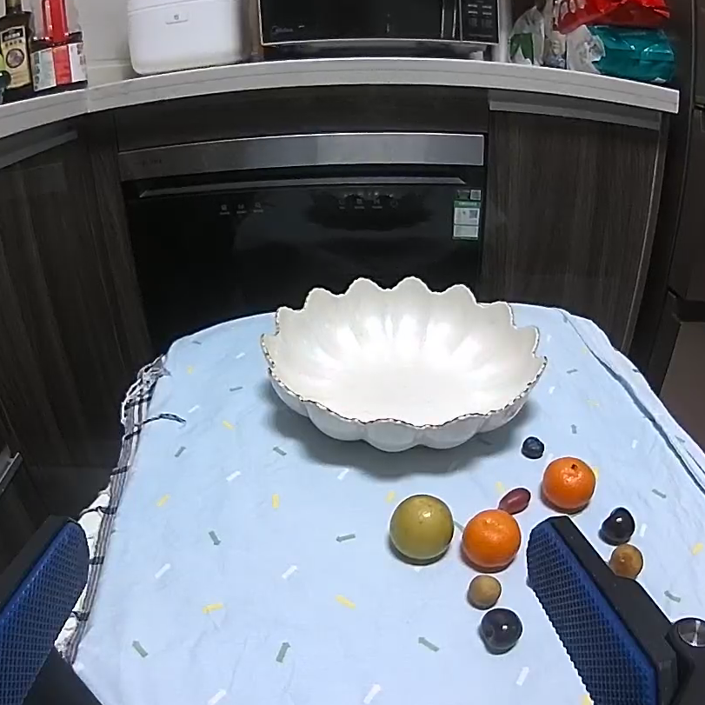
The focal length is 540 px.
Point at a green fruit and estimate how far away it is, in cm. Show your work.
Position in the image: (422, 523)
Edges: (389, 528), (453, 528)
Size in the image = 453 - 389 = 64 px
True size ≈ 4.6 cm
Distance = focal length × true size / size in the image = 540 × 4.6 / 64 = 38.8 cm
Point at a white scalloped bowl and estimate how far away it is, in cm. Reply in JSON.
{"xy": [402, 367], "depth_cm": 59.5}
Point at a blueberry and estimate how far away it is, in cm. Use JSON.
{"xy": [499, 626], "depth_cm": 29.8}
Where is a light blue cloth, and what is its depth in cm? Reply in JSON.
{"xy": [315, 684], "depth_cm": 29.3}
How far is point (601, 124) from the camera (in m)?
0.70
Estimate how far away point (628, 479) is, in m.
0.41
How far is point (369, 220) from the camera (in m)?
0.82
